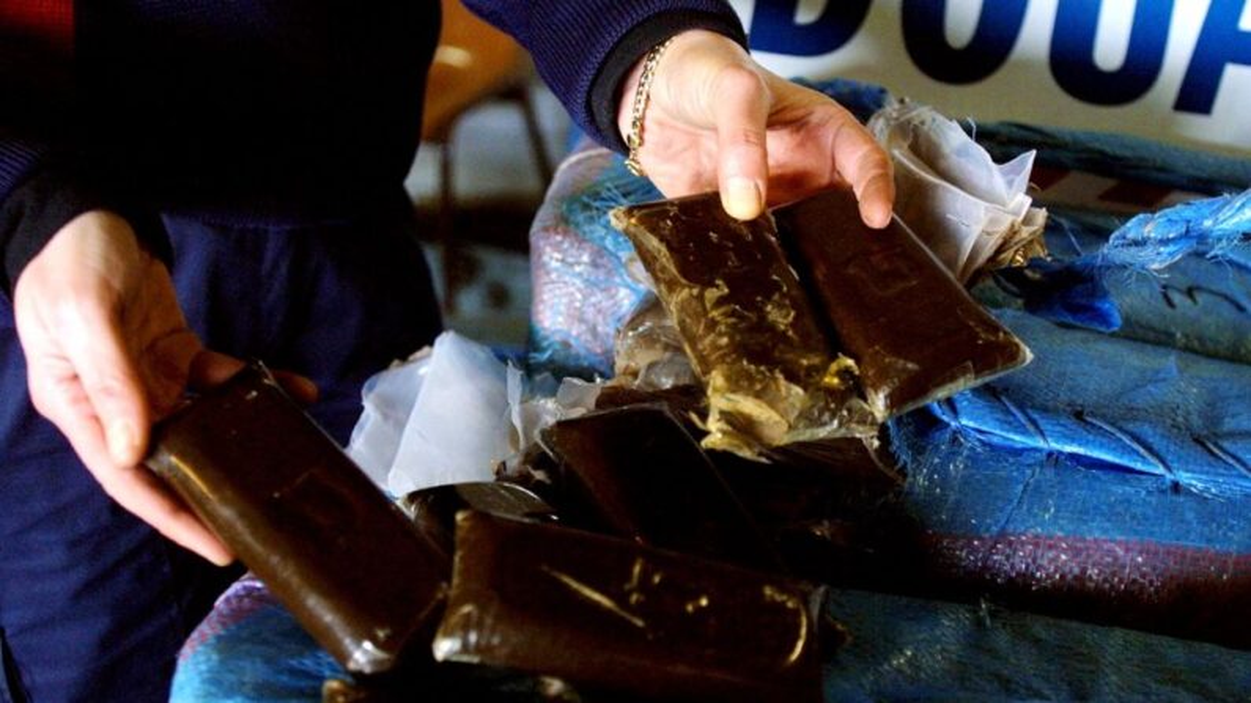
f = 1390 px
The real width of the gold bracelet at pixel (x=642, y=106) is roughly 5 mm.
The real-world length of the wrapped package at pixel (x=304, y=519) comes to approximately 117 mm.
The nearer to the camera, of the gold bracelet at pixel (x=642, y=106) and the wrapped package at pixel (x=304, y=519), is the wrapped package.
